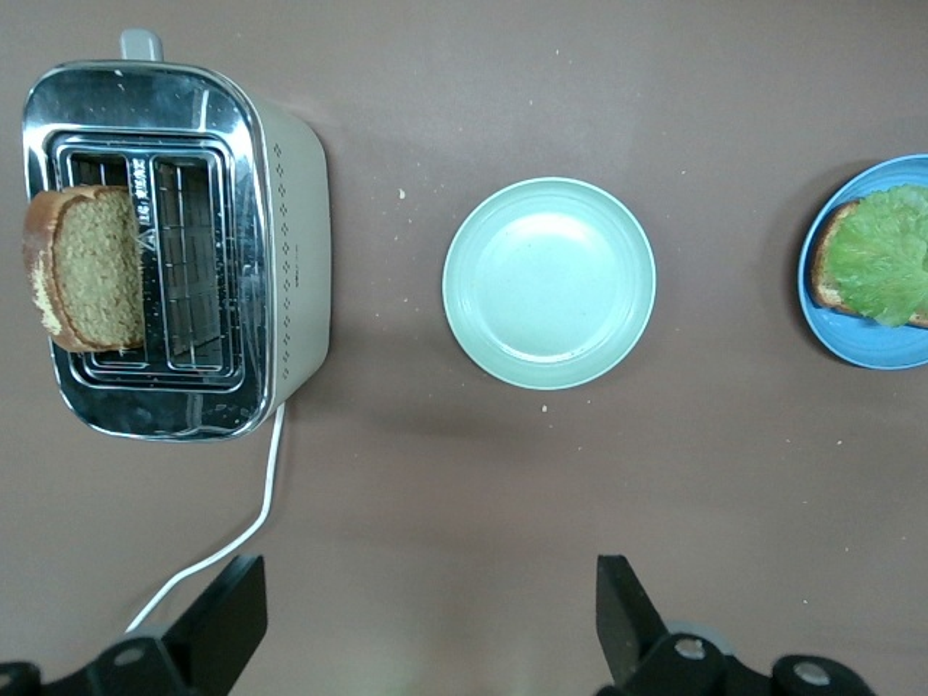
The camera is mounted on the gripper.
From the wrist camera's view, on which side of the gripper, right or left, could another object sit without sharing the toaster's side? right
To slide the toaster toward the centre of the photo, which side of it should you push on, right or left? left
